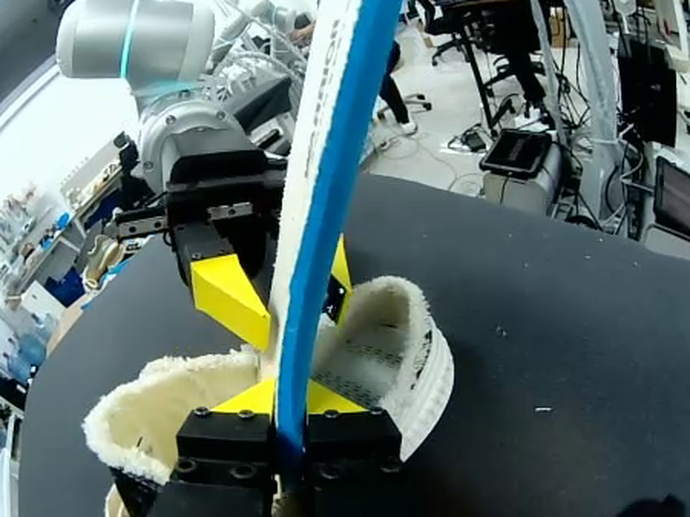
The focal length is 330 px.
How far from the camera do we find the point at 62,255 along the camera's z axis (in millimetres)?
2875

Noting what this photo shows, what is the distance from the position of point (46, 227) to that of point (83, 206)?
790 mm

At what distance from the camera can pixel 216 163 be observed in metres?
0.185

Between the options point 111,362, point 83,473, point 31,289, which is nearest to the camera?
point 83,473

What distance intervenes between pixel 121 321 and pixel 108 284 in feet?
0.652

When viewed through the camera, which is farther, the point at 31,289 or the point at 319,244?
the point at 31,289

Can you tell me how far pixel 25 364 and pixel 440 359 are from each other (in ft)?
13.032

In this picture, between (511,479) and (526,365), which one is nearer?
(511,479)

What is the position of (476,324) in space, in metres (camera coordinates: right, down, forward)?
(0.078, 0.038, 0.178)

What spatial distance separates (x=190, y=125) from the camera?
0.229 meters

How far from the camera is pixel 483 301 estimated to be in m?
0.186

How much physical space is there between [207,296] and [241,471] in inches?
3.12

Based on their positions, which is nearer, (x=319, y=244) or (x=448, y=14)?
(x=319, y=244)

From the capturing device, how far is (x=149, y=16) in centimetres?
19.3

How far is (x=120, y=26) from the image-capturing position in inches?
7.13

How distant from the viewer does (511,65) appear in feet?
4.836

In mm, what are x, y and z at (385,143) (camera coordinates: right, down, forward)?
(288, -763, 2066)

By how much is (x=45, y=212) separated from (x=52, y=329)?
1.743m

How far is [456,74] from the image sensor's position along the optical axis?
2.521 meters

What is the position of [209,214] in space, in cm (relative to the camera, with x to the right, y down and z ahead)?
(-7.7, -2.6, 17.2)

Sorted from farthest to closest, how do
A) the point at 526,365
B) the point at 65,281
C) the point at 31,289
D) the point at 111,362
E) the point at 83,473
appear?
the point at 65,281 → the point at 31,289 → the point at 111,362 → the point at 83,473 → the point at 526,365

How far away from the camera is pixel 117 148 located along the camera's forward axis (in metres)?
3.035

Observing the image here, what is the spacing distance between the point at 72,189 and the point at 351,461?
4542 mm
